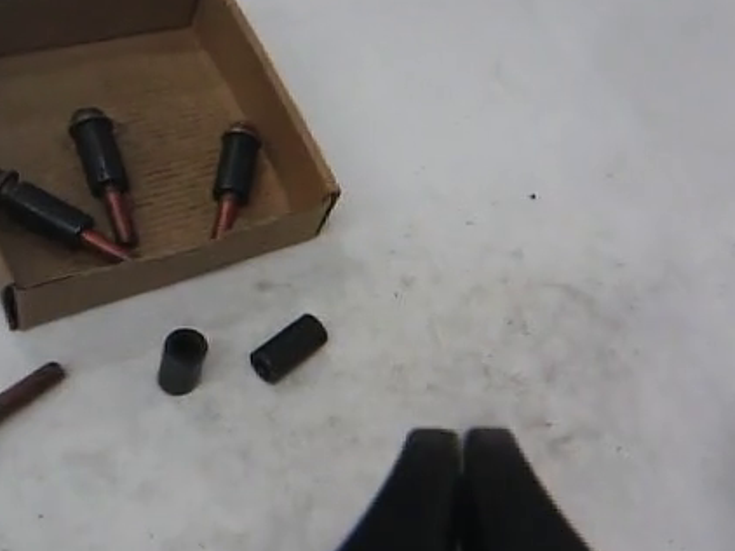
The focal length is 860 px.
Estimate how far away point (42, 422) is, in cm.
35.8
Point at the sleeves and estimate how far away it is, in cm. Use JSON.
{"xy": [288, 349], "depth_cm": 39.6}
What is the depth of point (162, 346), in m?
0.392
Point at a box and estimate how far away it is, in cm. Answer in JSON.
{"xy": [171, 269], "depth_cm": 39.3}
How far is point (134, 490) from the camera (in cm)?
35.8
